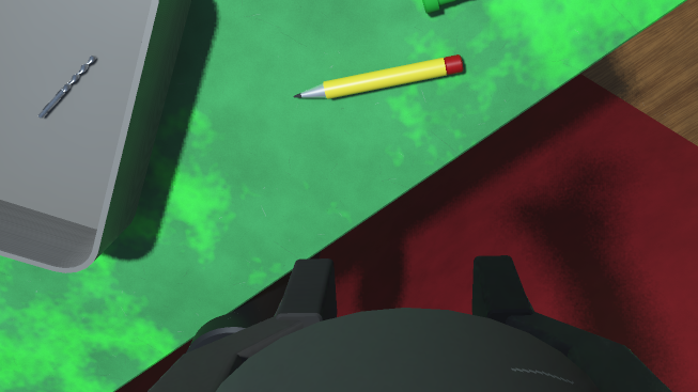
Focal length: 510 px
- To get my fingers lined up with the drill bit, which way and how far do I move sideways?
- 234 millimetres left
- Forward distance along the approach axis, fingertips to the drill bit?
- ~241 millimetres
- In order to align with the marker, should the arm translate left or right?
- left
